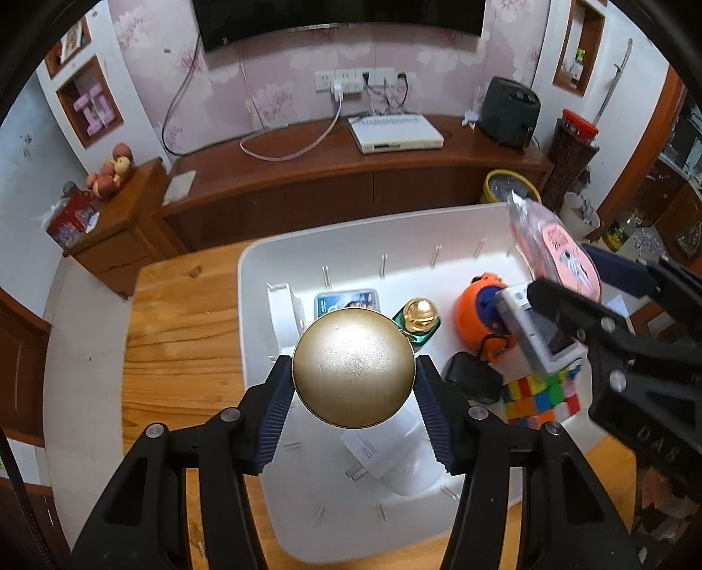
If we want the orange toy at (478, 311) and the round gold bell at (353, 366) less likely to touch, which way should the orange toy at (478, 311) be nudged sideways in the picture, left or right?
right

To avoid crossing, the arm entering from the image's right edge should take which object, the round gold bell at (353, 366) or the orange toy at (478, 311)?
the orange toy

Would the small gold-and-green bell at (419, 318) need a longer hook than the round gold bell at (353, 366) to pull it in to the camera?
yes

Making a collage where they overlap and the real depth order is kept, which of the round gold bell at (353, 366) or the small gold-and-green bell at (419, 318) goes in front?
the round gold bell

